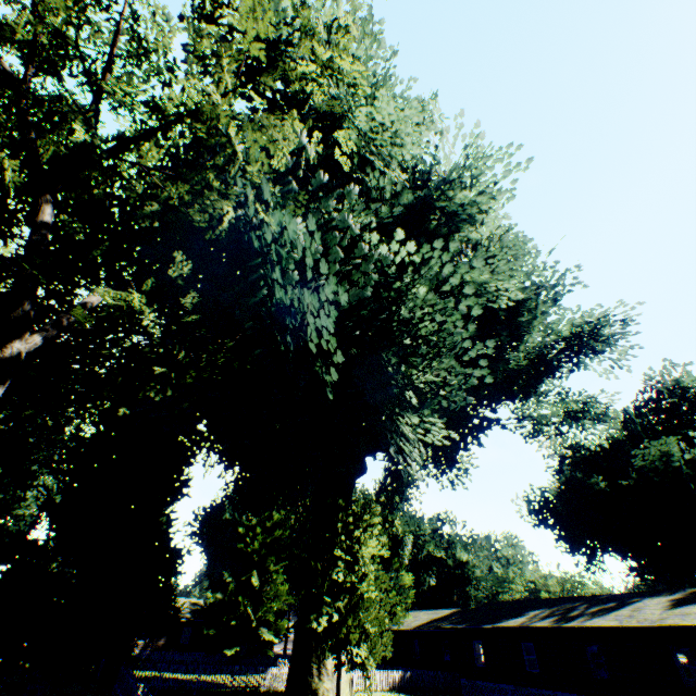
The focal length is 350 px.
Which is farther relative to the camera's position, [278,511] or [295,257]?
[278,511]

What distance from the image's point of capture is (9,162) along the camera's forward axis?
7.93 meters

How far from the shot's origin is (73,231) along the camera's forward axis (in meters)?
8.52

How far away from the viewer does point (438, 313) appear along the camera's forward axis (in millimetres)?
15023

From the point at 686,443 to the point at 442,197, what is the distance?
134ft

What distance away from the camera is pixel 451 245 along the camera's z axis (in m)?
15.4

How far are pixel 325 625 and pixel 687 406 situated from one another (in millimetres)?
46917

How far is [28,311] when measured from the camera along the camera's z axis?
288 inches

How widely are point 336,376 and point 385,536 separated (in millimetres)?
43075

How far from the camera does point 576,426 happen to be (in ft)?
90.0

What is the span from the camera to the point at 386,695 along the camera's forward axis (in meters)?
26.9

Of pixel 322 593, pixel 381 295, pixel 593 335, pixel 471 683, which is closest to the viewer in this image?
pixel 322 593

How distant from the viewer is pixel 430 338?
15.5 metres

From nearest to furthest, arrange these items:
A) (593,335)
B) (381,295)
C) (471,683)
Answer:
1. (381,295)
2. (593,335)
3. (471,683)

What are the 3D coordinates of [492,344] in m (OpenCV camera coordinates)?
(6.21, -0.16, 14.99)

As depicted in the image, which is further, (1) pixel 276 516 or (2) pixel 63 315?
(1) pixel 276 516

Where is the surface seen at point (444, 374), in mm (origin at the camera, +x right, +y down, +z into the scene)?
(4481, 1241, 16203)

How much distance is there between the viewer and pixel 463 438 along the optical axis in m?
31.7

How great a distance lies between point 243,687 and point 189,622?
29.5m

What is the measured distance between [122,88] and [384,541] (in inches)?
2068

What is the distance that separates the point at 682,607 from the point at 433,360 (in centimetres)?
2242

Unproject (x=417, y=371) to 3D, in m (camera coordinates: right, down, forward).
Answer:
(3.30, 1.12, 16.62)

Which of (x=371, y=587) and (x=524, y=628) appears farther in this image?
(x=524, y=628)
